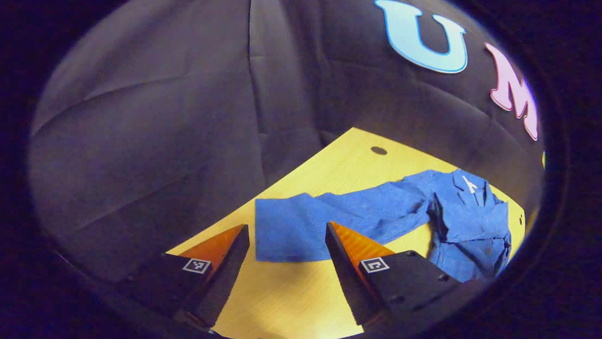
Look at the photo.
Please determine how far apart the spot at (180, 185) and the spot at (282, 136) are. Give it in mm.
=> around 456 mm
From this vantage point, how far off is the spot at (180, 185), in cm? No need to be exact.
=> around 50 cm
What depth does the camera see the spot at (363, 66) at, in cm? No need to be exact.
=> around 44 cm
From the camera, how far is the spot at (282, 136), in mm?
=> around 687 mm
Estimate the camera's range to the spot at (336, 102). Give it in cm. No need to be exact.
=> around 58 cm
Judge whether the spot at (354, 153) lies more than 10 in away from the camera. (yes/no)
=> yes
